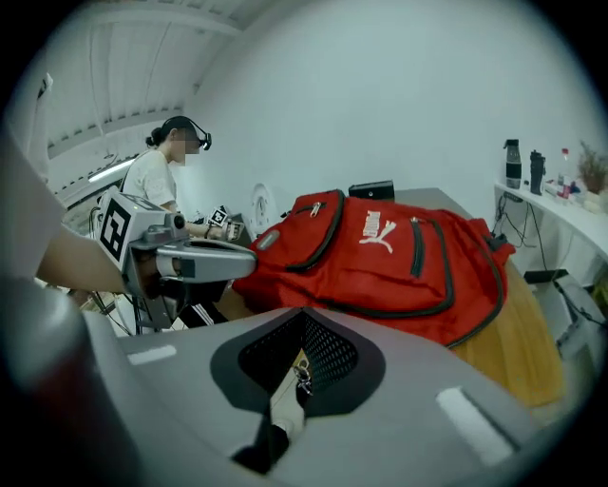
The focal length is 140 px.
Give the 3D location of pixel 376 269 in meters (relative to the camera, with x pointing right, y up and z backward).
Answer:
(0.090, -0.036, -0.166)

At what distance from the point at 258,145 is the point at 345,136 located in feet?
2.729

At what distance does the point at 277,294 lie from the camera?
8.39 inches

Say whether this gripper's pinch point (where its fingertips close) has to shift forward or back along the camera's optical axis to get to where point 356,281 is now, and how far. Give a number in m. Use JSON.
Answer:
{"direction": "forward", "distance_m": 0.063}

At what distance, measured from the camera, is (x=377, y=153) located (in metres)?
0.747

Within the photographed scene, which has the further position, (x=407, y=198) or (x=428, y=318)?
(x=407, y=198)

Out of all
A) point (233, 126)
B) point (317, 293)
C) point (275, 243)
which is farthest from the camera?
point (233, 126)

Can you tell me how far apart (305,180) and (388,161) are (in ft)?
2.040

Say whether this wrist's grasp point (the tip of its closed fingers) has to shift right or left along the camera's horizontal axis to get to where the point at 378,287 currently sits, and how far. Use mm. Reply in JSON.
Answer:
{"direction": "right", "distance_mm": 95}

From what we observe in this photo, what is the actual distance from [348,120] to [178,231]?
1.051 m

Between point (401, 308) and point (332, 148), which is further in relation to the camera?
point (332, 148)

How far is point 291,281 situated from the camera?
20.9 cm

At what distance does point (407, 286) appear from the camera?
147mm

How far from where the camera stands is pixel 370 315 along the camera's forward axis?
0.157 m

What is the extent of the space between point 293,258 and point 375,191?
683 millimetres

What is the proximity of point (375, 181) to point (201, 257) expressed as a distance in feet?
3.239

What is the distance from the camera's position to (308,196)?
349 mm

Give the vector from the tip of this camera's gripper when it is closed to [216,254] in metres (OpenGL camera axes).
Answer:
(-0.080, 0.039, -0.022)

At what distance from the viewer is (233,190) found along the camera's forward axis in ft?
5.583

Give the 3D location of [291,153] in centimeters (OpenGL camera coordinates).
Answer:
(-10.9, 70.8, -106.1)

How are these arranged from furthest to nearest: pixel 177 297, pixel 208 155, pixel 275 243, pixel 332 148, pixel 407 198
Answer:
pixel 208 155 > pixel 332 148 > pixel 407 198 > pixel 275 243 > pixel 177 297

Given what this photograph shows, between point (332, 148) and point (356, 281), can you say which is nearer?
point (356, 281)

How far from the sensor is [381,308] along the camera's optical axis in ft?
0.489

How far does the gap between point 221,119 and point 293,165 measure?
48.37 inches

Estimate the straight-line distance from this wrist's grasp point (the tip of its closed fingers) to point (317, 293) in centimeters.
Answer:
9.1

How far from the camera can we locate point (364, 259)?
181 mm

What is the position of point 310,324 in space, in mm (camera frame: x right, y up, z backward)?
(4, -60, -94)
